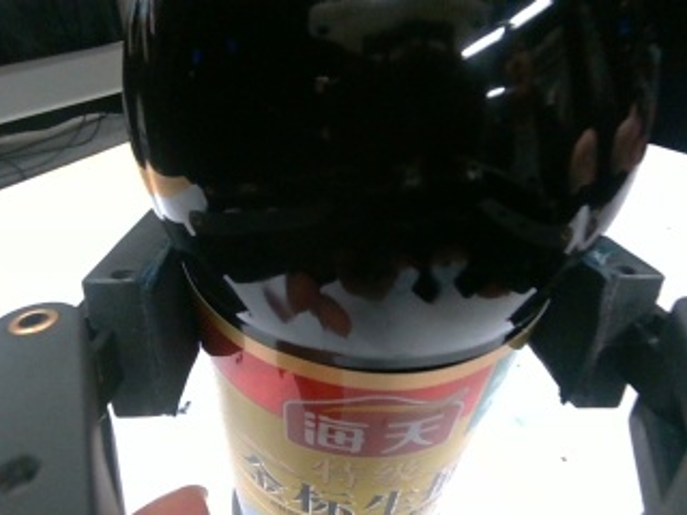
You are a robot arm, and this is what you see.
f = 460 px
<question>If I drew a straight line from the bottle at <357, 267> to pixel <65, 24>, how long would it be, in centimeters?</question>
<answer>182.5 centimeters</answer>
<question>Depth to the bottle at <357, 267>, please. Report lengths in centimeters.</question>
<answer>5.6 centimeters</answer>
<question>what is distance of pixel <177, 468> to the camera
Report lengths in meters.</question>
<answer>0.173 meters</answer>
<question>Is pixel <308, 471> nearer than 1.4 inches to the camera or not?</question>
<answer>no</answer>
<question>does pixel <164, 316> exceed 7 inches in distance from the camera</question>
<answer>no</answer>
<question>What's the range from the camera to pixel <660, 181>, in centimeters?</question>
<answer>36.8 centimeters</answer>
